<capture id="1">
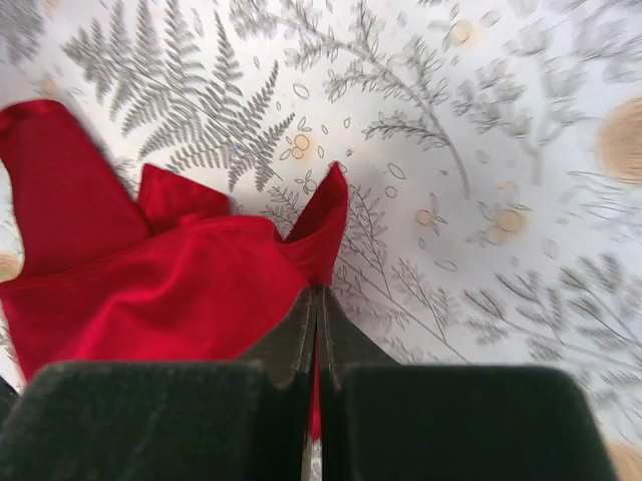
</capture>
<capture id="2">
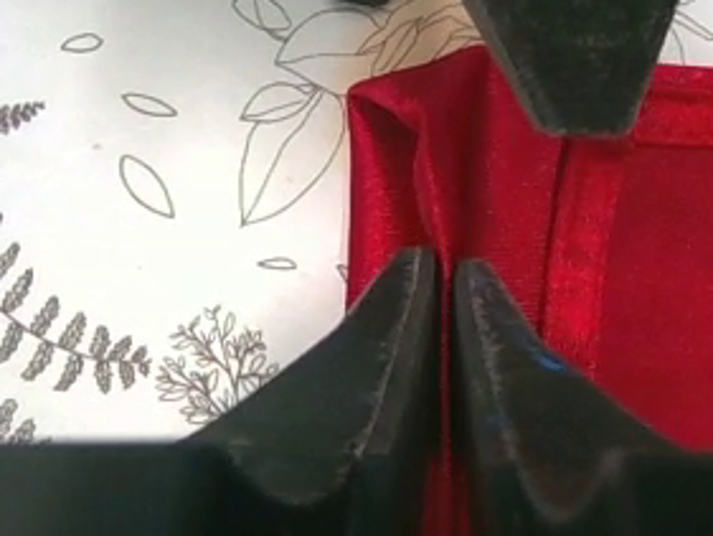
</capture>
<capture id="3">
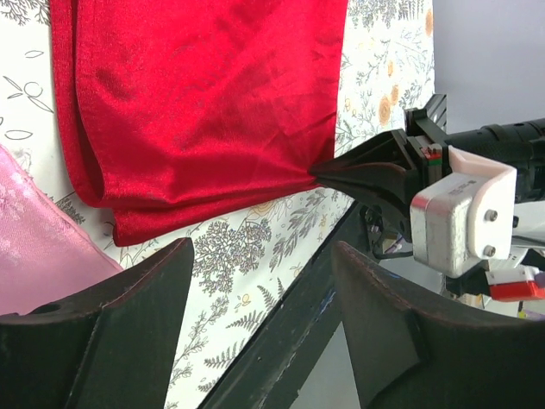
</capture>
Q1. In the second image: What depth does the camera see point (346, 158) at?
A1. 16.5 cm

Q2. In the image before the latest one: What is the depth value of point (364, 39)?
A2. 16.6 cm

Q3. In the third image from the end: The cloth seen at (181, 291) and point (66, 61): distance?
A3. 16.3 cm

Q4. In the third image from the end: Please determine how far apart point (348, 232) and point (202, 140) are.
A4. 10.4 cm

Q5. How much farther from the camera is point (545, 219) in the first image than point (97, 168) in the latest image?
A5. 3.2 cm

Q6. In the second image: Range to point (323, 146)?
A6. 16.5 cm

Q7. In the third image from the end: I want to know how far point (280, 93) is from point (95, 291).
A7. 17.5 cm

